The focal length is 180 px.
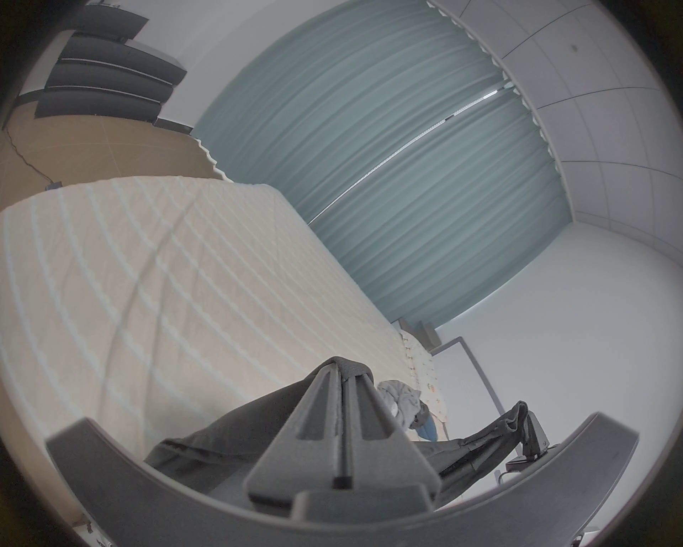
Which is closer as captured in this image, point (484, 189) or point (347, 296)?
point (347, 296)

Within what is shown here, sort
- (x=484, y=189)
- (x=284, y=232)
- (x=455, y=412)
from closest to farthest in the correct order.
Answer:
(x=284, y=232), (x=455, y=412), (x=484, y=189)

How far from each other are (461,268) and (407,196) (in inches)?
34.64

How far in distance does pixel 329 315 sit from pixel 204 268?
515 millimetres

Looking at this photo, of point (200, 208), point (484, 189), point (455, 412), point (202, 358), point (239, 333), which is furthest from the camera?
point (484, 189)

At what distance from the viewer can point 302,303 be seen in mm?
656

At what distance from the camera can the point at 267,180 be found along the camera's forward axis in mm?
1466

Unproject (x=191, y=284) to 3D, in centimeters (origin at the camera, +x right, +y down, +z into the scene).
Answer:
(-32.6, 2.6, 33.6)

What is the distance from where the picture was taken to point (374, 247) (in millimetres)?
1609

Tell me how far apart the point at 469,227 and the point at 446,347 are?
1.14m

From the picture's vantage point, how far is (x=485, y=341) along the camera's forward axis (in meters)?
1.31

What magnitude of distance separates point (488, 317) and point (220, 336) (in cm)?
205.4

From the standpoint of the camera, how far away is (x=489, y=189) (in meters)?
1.29

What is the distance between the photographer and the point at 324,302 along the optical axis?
798 mm

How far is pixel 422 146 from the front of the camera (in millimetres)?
1242

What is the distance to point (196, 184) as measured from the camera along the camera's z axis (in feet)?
1.66

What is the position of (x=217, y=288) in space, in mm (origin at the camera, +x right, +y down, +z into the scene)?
(-296, 37, 392)

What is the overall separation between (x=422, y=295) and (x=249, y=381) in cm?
174.6

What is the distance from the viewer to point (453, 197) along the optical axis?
1365 mm

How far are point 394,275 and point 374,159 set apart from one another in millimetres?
1024

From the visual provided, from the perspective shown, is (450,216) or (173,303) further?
(450,216)

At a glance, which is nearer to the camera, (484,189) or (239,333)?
(239,333)

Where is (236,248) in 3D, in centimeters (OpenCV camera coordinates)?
(-32.7, -7.7, 53.1)
